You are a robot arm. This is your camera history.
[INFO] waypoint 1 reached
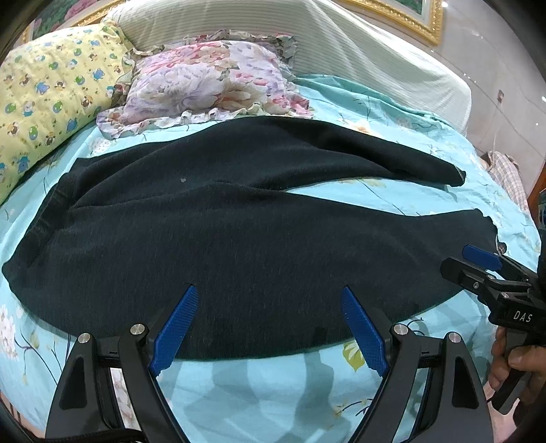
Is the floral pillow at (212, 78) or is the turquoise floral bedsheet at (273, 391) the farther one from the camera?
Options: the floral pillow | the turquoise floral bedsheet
the floral pillow
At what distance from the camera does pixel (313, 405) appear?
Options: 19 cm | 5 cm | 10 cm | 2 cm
10 cm
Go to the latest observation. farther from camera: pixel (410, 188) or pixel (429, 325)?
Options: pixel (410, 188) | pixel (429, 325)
pixel (410, 188)
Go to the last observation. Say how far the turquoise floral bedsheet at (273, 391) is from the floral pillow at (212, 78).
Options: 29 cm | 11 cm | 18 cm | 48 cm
48 cm
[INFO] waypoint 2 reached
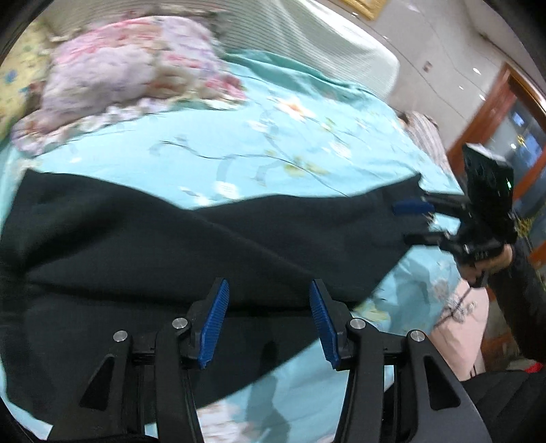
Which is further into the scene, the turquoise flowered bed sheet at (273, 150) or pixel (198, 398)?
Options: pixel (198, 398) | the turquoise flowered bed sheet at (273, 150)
the turquoise flowered bed sheet at (273, 150)
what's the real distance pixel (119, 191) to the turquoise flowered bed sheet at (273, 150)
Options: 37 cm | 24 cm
24 cm
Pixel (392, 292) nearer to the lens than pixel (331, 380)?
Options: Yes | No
No
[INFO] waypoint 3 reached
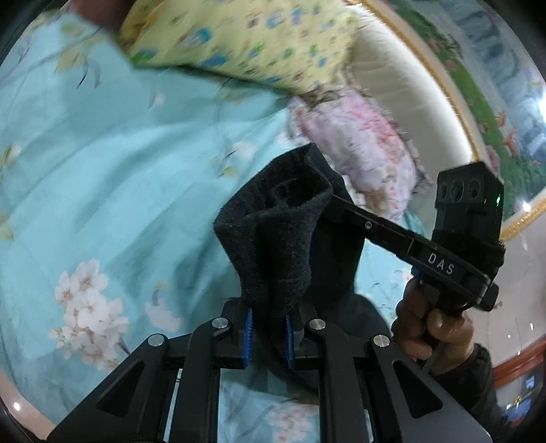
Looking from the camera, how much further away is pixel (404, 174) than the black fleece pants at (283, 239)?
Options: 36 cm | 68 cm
36 cm
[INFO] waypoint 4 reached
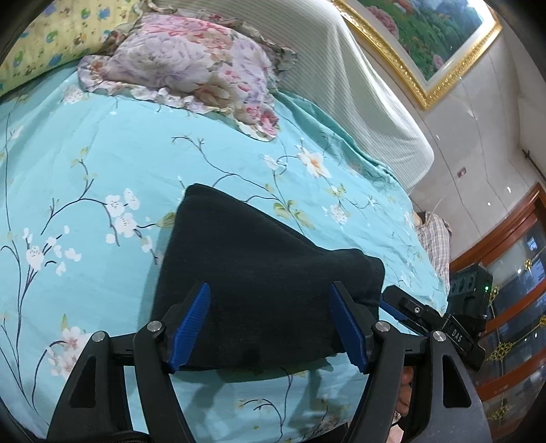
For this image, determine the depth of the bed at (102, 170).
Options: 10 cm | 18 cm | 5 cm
18 cm
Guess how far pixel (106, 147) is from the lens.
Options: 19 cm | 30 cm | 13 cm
19 cm
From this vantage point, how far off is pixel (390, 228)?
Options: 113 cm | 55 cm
55 cm
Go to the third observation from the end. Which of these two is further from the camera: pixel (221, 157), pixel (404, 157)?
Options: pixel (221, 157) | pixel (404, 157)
pixel (404, 157)
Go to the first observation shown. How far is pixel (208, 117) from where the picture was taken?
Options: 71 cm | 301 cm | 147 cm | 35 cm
35 cm
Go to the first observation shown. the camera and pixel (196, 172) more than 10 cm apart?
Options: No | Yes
Yes
